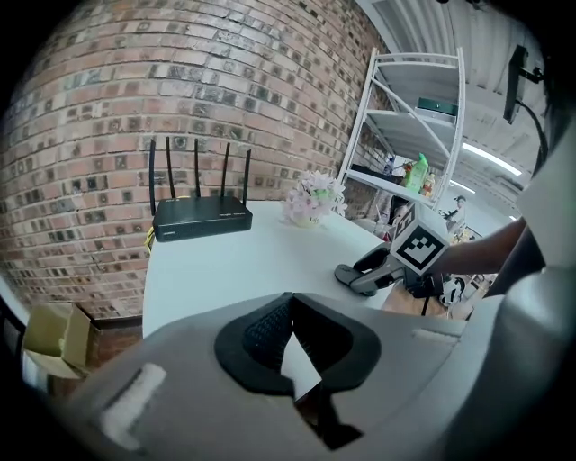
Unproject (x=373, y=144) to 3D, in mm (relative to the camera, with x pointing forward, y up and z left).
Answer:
(979, 712, -720)

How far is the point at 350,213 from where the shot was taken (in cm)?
127.9

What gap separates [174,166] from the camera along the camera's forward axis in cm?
36.4

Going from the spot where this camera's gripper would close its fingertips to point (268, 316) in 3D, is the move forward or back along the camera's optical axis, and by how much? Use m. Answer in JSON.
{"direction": "back", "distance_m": 0.038}

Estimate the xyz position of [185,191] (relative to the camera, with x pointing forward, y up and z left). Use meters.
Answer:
(0.430, 0.130, 0.393)

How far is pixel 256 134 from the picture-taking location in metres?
0.480

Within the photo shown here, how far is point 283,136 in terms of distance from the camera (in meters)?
0.549

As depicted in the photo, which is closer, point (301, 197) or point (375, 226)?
point (301, 197)

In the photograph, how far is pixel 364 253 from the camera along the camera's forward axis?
0.429 meters

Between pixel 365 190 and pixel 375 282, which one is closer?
pixel 375 282

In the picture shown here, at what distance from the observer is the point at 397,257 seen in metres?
0.168

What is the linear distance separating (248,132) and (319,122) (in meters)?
0.394

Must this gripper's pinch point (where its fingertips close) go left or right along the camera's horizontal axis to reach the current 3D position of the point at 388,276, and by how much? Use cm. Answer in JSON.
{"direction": "right", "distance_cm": 16.0}

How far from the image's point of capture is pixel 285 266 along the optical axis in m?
0.293

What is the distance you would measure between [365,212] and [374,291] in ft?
4.863

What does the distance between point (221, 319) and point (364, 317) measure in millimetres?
81

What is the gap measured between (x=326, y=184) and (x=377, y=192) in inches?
57.16

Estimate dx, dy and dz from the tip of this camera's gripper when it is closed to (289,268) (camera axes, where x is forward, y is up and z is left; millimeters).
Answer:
(180, -41, 11)

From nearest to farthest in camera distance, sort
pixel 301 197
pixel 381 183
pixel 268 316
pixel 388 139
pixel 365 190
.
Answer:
pixel 268 316, pixel 301 197, pixel 381 183, pixel 388 139, pixel 365 190

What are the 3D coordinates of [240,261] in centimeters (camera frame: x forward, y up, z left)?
(27.0, -7.5, 10.4)

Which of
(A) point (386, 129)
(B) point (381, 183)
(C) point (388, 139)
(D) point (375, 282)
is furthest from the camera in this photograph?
(C) point (388, 139)

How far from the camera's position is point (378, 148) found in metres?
1.059

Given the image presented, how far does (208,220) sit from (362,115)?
1016 mm

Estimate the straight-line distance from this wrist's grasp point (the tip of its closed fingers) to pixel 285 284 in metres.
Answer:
0.153

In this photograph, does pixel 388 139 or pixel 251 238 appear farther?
pixel 388 139

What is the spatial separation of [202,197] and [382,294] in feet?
1.901

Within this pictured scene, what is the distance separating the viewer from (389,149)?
3.672 ft
